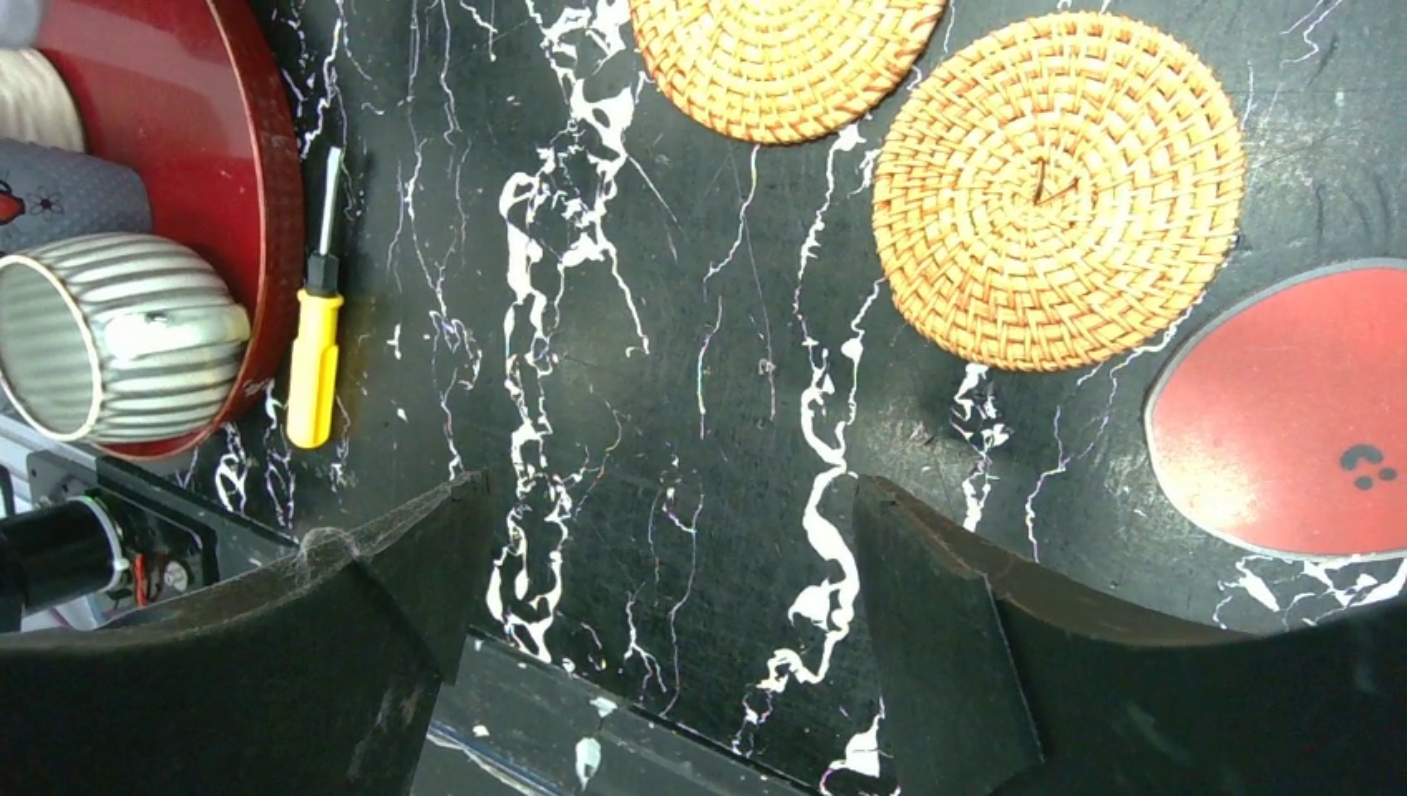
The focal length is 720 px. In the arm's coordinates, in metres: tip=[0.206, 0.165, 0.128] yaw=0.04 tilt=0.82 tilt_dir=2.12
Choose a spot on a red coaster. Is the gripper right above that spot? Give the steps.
Red coaster: at (1286, 415)
Spot straight below the gripper: (830, 401)
Gap right in the image: about 0.128 m
Gap up in the image: about 0.006 m
Image right, in the arm's axes = (cos(yaw), sin(yaw)) = (cos(0.04), sin(0.04)) = (0.999, 0.040)
Image up, in the arm's axes = (-sin(yaw), cos(yaw)) = (-0.040, 0.999)
Move = gap right * image right + gap up * image up = 0.128 * (0.999, 0.040) + 0.006 * (-0.040, 0.999) = (0.128, 0.011) m
Goal = tip + move = (0.206, 0.165) + (0.128, 0.011) = (0.334, 0.176) m
Length of the move = sqrt(0.128^2 + 0.011^2) = 0.128 m
Lined up (within 0.02 m)? 0.128 >= 0.02, so no
